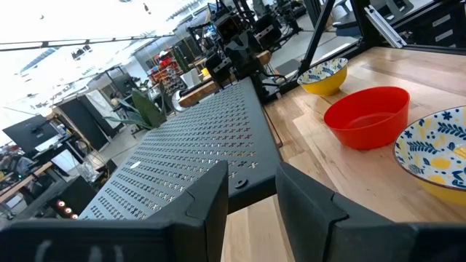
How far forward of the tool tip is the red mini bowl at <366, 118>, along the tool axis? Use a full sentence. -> Along the gripper's pointing direction, the red mini bowl at <366, 118> lies ahead of the fingertips by 304 millimeters.
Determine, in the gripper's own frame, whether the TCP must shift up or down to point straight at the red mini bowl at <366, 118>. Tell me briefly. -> Shift down.
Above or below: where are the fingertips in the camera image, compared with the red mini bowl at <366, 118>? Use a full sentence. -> The fingertips appear below the red mini bowl at <366, 118> in the camera image.
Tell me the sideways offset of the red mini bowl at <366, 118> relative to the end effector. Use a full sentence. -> The side-to-side move that centers the gripper on the red mini bowl at <366, 118> is 223 millimeters to the right.
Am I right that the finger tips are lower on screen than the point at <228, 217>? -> No.
